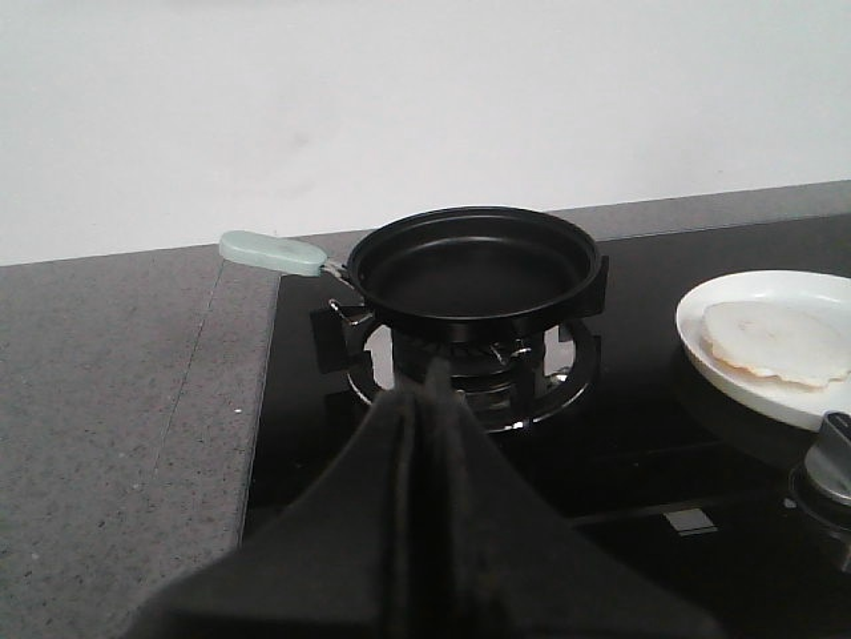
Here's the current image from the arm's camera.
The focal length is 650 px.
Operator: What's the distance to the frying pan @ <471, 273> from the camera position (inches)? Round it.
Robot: 18 inches
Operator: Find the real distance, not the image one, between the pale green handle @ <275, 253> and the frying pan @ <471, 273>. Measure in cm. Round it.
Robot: 14 centimetres
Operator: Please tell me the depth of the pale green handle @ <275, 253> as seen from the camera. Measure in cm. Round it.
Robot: 40 centimetres
